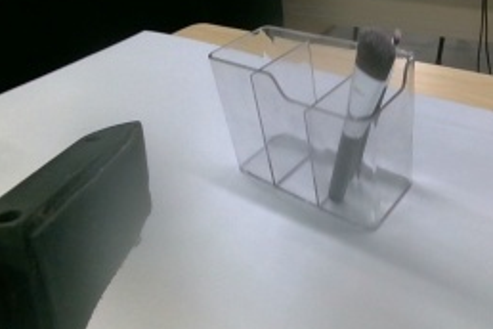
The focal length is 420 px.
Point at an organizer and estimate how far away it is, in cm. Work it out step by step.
Position in the image: (283, 67)
Edges: (297, 196), (324, 37)
Size in the image = √((324 - 297)² + (196 - 37)²) = 161 px
Real size ≈ 11.2 cm
Distance from the camera = focal length · real size / size in the image = 420 · 11.2 / 161 = 29.2 cm
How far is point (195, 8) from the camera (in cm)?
159.2
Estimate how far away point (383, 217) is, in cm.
26.7
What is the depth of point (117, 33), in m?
1.370
